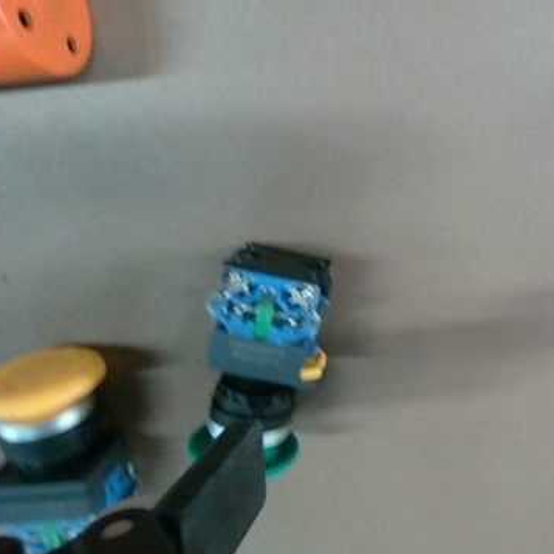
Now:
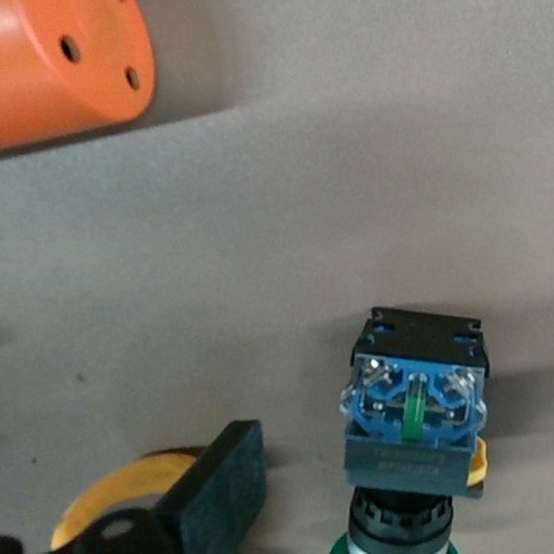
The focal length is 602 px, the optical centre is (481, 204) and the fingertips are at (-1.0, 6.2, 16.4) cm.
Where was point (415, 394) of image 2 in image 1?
[265, 302]
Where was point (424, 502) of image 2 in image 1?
[268, 389]
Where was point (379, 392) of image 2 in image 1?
[239, 299]
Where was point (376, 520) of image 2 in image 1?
[229, 400]
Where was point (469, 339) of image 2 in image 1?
[317, 270]
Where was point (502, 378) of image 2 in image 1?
[345, 309]
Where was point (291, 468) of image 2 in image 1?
[174, 368]
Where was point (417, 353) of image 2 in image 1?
[269, 270]
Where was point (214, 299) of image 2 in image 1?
[122, 223]
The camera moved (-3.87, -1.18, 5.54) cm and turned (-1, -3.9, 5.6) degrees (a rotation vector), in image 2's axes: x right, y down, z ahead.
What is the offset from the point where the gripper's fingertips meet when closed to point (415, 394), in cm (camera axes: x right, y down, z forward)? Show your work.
Match in image 1: (265, 302)
Lens distortion: small
Without the rotation = (265, 302) rotated by (1, 3.9, -5.6) degrees = (320, 307)
Disparity in x = 320 - 415 = -95 px
Pixels from centre = 320 - 481 = -161 px
Depth = (focal length · move right - pixels from centre · move ahead) / disparity = (602 · (-3.87) - (-161) · 5.54) / (-95) = (-2329.74 - (-891.94)) / (-95) = -1437.8 / (-95) = 15.1 cm
Right of the camera = (x - centre x) · depth / focal length = (415 - 481) · 15.1 / 602 = -1.7 cm
Down from the camera = (y - centre y) · depth / focal length = (394 - 204) · 15.1 / 602 = 4.8 cm
Offset = (right, down, depth) - fingertips = (-1.7, 4.8, 15.1) - (-1.0, 6.2, 16.4) = (-0.7, -1.4, -1.3) cm
Between the fingers? maybe
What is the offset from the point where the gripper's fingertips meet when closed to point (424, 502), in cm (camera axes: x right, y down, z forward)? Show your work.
Match in image 1: (268, 389)
Lens distortion: small
Without the rotation = (268, 389) rotated by (1, 3.9, -5.6) degrees = (332, 391)
Disparity in y = 391 - 502 = -111 px
Pixels from centre = 391 - 204 = 187 px
Depth = (focal length · move down - pixels from centre · move ahead) / disparity = (602 · (-1.18) - 187 · 5.54) / (-111) = (-710.36 - 1035.98) / (-111) = -1746.34 / (-111) = 15.7 cm
Right of the camera = (x - centre x) · depth / focal length = (424 - 481) · 15.7 / 602 = -1.5 cm
Down from the camera = (y - centre y) · depth / focal length = (502 - 204) · 15.7 / 602 = 7.8 cm
Offset = (right, down, depth) - fingertips = (-1.5, 7.8, 15.7) - (-1.0, 6.2, 16.4) = (-0.5, 1.6, -0.7) cm
Between the fingers? maybe
